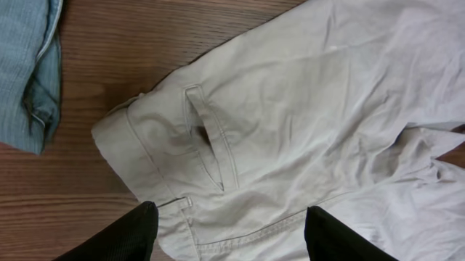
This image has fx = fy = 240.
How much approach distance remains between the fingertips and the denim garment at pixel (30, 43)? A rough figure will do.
0.13m

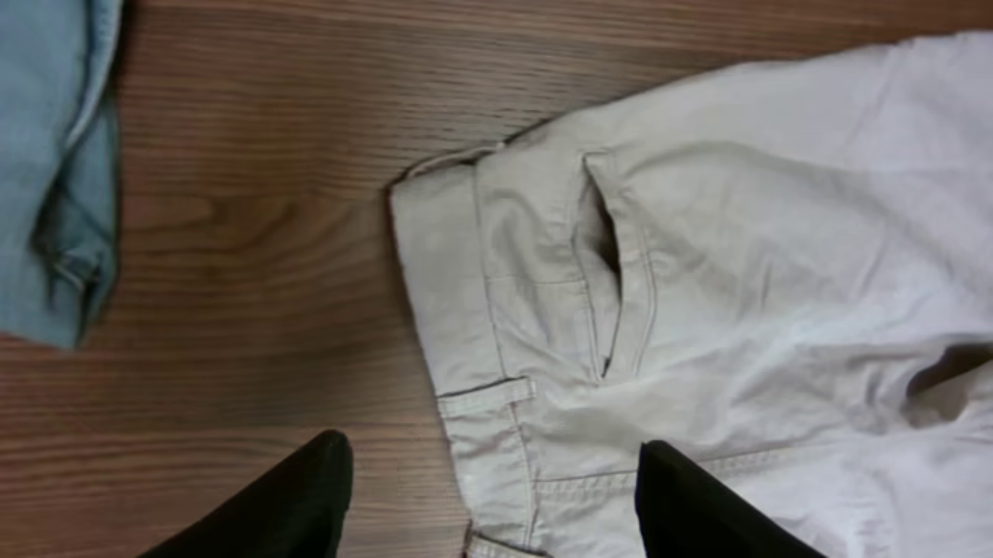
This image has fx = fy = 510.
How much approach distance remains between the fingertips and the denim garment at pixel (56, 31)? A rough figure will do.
0.14m

